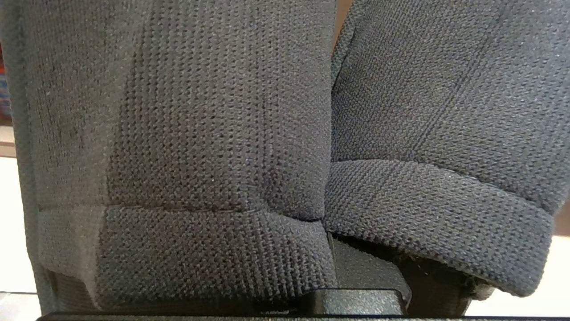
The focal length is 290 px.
- please estimate depth for pixel column 557, row 290
Use centimeters.
- 74.9 centimetres
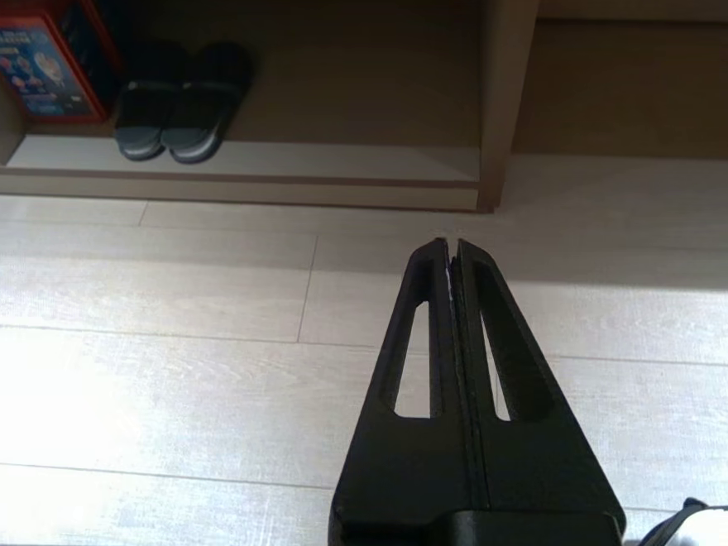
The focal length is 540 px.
- please estimate depth for the shoe shelf near column 336, row 164
Use centimeters.
- 87.4 centimetres
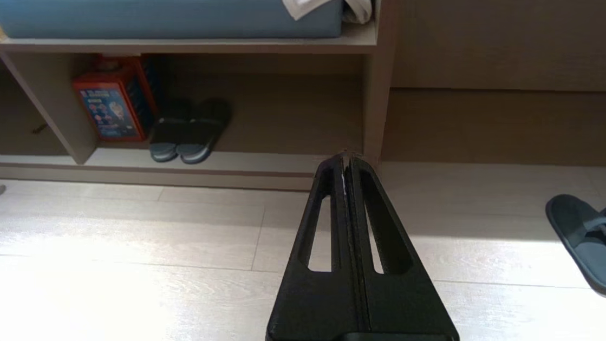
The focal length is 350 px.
- please estimate depth for pixel column 238, row 217
Use centimeters.
- 93.8 centimetres
